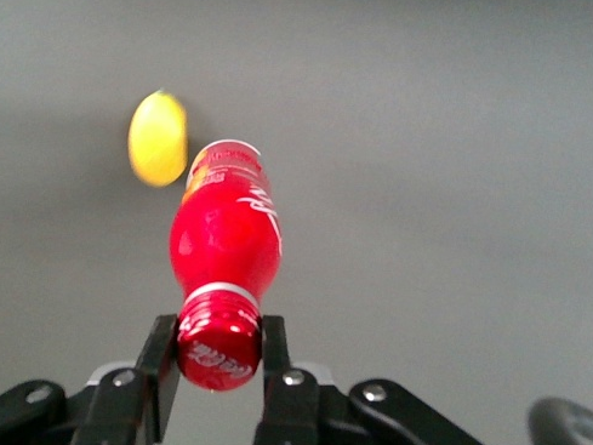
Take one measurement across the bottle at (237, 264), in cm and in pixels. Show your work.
True span: about 4.2 cm
Opposite edges: (172, 269), (279, 261)
Span in the image = sqrt((279 - 172)^2 + (269 - 261)^2) = 107 px
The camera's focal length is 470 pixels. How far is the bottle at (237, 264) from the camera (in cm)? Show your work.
Distance from the camera = focal length * true span / span in the image = 470 * 4.2 / 107 = 18.4 cm
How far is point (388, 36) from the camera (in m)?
0.43
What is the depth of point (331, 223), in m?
0.48
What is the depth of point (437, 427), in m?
0.09
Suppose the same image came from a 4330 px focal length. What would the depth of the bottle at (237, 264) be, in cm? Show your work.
Distance from the camera = focal length * true span / span in the image = 4330 * 4.2 / 107 = 170.0 cm
